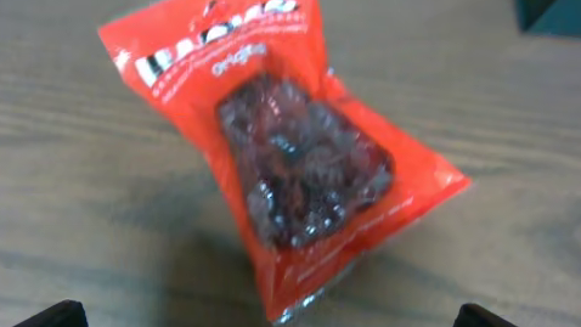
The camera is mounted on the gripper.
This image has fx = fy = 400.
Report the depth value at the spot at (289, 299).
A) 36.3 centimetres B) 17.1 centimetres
B
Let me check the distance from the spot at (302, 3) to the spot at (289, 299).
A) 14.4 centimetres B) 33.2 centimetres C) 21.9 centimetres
A
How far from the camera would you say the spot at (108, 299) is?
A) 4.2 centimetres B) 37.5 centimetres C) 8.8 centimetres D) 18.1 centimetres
D
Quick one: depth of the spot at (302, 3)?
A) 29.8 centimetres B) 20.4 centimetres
B
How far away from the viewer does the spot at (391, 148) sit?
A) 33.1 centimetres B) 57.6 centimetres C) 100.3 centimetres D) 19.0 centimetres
D
